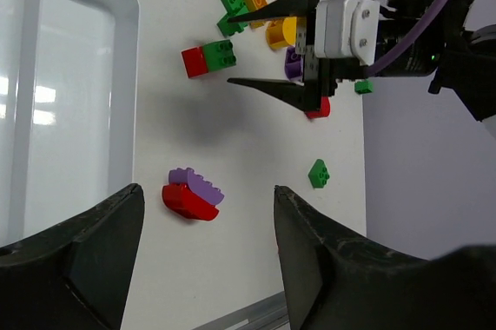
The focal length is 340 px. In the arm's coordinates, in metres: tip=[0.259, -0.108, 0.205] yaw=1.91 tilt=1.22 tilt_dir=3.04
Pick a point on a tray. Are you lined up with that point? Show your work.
Tray: pixel (73, 101)
Spot straight below the gripper: (36, 195)
Gap right in the image ≈ 0.024 m
Gap up in the image ≈ 0.084 m
Image right, in the arm's axes = (cos(yaw), sin(yaw)) = (cos(1.91), sin(1.91)) = (-0.333, 0.943)
Image up, in the arm's axes = (-sin(yaw), cos(yaw)) = (-0.943, -0.333)
Move = gap right × image right + gap up × image up = 0.024 × (-0.333, 0.943) + 0.084 × (-0.943, -0.333) = (-0.087, -0.005) m
Target = tip + move = (0.259, -0.108) + (-0.087, -0.005) = (0.172, -0.113) m
Distance to move = √((-0.087)² + (-0.005)²) = 0.087 m
Lined up (within 0.02 m)? 0.087 ≥ 0.02, so no
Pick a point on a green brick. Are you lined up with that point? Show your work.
Green brick: pixel (218, 53)
Spot straight below the gripper: (36, 195)
Gap right in the image ≈ 0.170 m
Gap up in the image ≈ 0.164 m
Image right, in the arm's axes = (cos(yaw), sin(yaw)) = (cos(1.91), sin(1.91)) = (-0.333, 0.943)
Image up, in the arm's axes = (-sin(yaw), cos(yaw)) = (-0.943, -0.333)
Move = gap right × image right + gap up × image up = 0.170 × (-0.333, 0.943) + 0.164 × (-0.943, -0.333) = (-0.211, 0.106) m
Target = tip + move = (0.259, -0.108) + (-0.211, 0.106) = (0.048, -0.002) m
Distance to move = √((-0.211)² + 0.106²) = 0.236 m
Lined up (within 0.02 m)? 0.236 ≥ 0.02, so no
